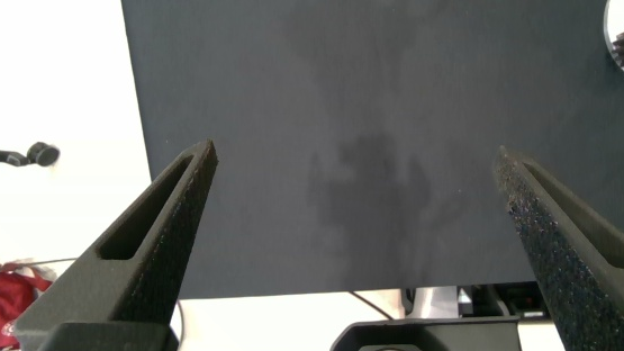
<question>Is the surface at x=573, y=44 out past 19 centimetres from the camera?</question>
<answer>yes</answer>
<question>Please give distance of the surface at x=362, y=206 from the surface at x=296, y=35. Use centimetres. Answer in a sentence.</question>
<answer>Taking depth into account, the surface at x=362, y=206 and the surface at x=296, y=35 are 20.3 centimetres apart.</answer>
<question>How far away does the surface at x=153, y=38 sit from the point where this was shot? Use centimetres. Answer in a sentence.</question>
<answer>Seen from the camera, the surface at x=153, y=38 lies at a depth of 42.3 centimetres.</answer>
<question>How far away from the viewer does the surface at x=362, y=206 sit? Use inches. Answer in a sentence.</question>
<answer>The surface at x=362, y=206 is at a depth of 16.2 inches.</answer>
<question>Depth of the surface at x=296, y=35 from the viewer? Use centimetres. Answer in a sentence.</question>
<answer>The z-distance from the camera to the surface at x=296, y=35 is 39.7 centimetres.</answer>
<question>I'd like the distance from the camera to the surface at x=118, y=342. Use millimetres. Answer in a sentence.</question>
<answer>The distance from the camera to the surface at x=118, y=342 is 65 millimetres.</answer>
